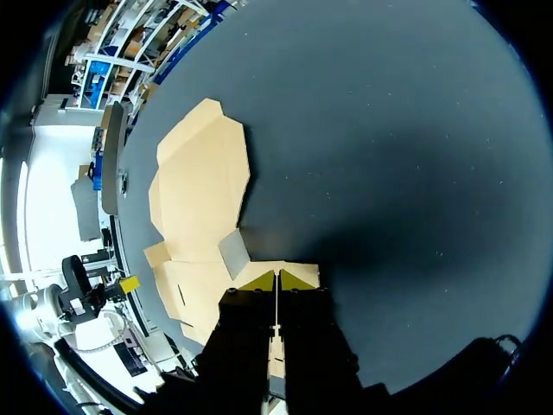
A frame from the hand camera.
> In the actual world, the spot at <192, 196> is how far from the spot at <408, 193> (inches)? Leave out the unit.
10
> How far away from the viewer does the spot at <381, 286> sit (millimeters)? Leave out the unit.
119
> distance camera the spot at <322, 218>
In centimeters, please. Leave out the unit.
14
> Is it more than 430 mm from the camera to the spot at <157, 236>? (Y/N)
N.
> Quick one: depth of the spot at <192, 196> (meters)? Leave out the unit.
0.23
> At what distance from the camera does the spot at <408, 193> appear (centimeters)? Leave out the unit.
11
